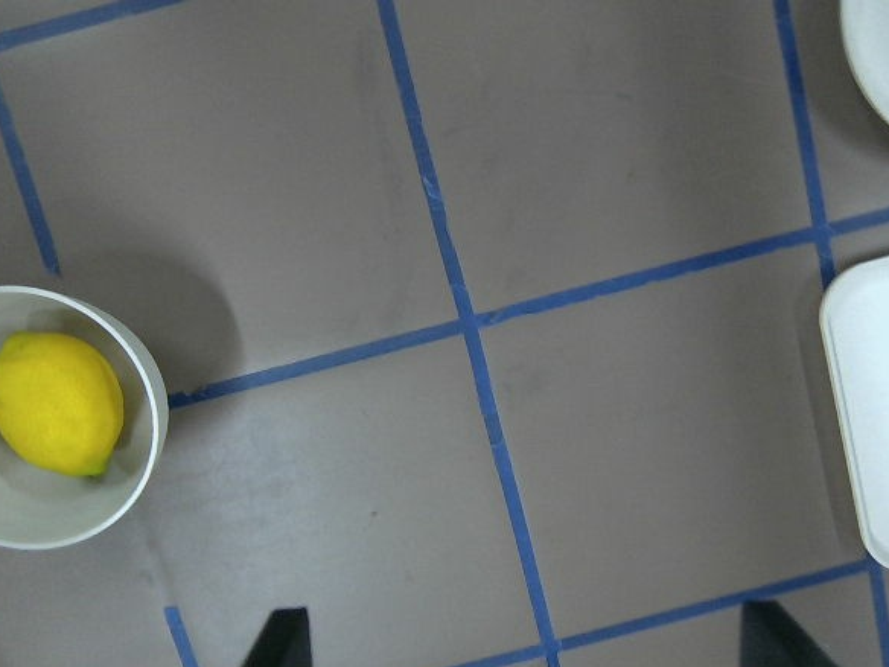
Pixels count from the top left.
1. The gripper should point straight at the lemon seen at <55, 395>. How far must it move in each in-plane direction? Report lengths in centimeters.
left 25.9, up 1.5
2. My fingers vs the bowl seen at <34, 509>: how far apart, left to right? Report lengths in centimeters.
left 28.8
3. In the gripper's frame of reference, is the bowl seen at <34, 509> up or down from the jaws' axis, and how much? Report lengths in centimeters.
down 6.0
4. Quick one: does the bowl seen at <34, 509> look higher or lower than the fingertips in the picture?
higher
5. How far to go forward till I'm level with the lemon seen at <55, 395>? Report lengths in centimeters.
25.7
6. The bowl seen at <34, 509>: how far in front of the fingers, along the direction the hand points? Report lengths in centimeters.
27.4
